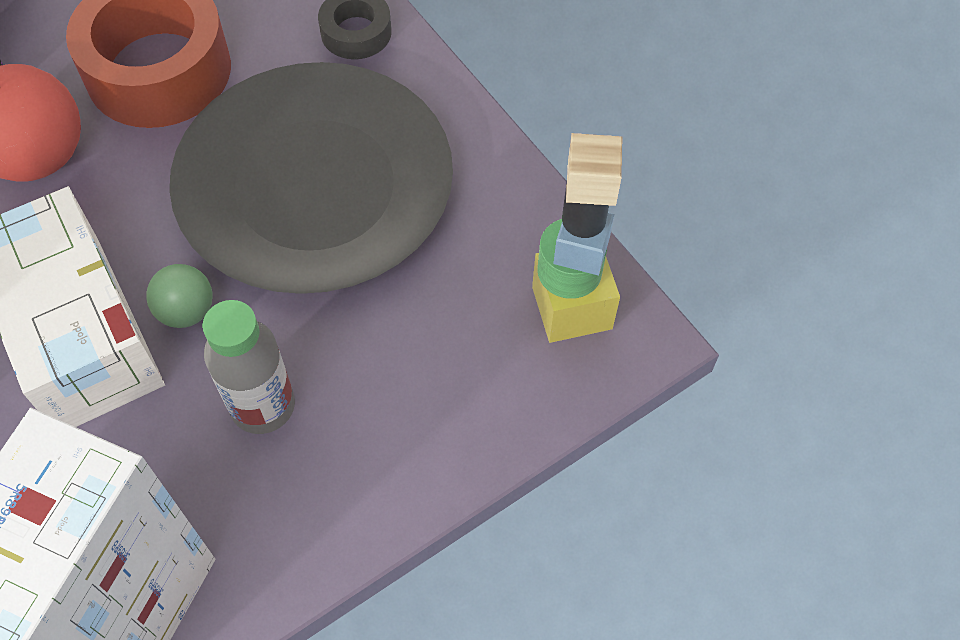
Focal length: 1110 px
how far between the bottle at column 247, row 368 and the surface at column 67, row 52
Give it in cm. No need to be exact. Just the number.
38
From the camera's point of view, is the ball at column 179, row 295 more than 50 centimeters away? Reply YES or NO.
YES
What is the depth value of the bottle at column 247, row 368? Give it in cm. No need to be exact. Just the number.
65
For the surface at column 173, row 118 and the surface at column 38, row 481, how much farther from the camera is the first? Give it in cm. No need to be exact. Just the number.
31
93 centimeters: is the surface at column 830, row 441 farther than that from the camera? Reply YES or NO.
YES
